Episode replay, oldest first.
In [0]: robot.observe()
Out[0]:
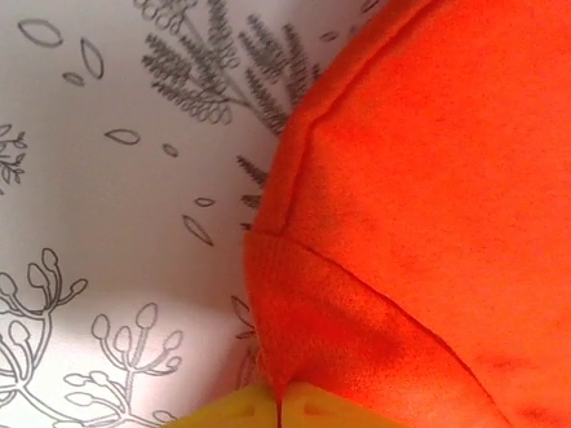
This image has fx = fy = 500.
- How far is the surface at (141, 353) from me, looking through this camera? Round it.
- 11 cm
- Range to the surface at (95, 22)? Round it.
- 9 cm
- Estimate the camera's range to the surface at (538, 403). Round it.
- 14 cm
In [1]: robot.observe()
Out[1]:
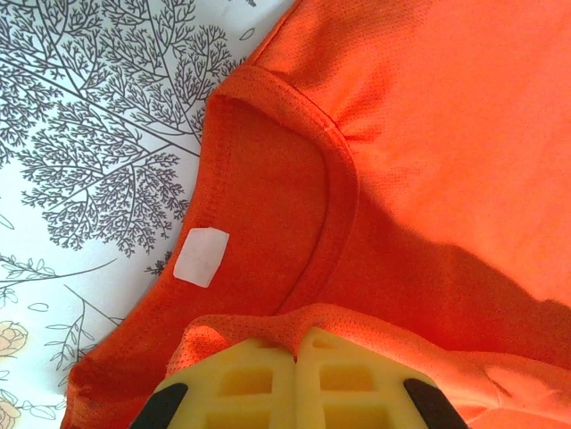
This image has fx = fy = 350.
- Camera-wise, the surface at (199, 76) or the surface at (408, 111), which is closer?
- the surface at (199, 76)
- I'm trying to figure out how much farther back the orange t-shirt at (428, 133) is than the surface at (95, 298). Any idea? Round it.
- 3 cm
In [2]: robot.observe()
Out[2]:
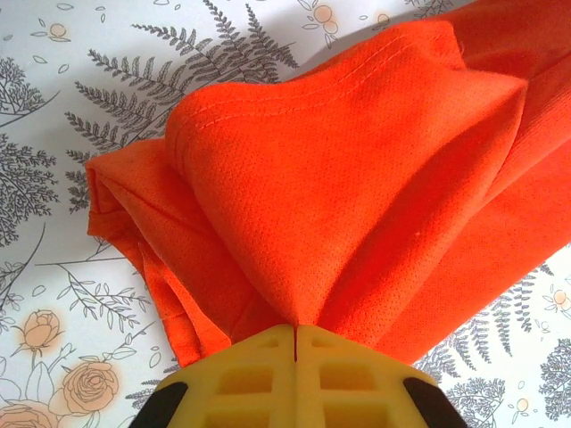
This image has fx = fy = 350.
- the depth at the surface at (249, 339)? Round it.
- 8 cm
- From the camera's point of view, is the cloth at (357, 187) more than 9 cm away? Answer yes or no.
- yes
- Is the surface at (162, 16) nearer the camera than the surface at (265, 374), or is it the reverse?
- the surface at (265, 374)
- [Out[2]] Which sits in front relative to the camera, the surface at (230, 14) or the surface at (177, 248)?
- the surface at (177, 248)
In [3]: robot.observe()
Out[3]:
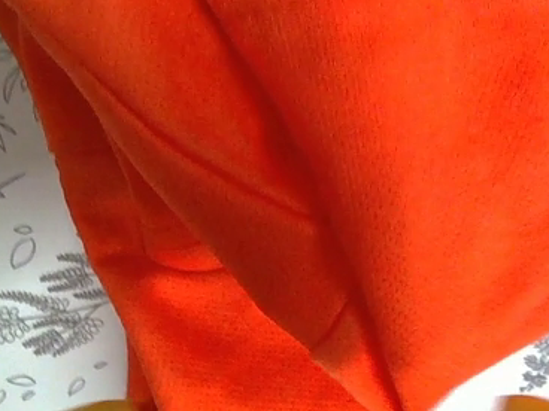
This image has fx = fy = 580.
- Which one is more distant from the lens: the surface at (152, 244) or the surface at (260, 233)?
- the surface at (152, 244)
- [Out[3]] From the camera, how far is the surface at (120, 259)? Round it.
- 14 cm
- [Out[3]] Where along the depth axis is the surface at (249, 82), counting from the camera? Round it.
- 10 cm
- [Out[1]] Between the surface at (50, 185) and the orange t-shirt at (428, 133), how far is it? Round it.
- 17 cm
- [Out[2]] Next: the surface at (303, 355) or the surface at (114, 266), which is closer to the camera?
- the surface at (303, 355)
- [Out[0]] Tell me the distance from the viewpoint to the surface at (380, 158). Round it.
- 11 cm
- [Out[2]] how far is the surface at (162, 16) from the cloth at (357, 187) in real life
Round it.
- 17 cm
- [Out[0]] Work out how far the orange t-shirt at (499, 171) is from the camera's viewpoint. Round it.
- 12 cm
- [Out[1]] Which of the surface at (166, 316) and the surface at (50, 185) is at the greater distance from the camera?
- the surface at (166, 316)
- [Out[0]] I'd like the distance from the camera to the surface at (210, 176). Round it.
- 10 cm
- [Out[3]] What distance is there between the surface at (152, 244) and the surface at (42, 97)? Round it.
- 4 cm
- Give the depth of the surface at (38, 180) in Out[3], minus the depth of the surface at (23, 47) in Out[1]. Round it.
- 4 cm
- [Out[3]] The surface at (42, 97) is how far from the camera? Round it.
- 14 cm
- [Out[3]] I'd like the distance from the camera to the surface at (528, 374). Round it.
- 19 cm
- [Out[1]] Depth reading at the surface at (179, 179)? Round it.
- 15 cm
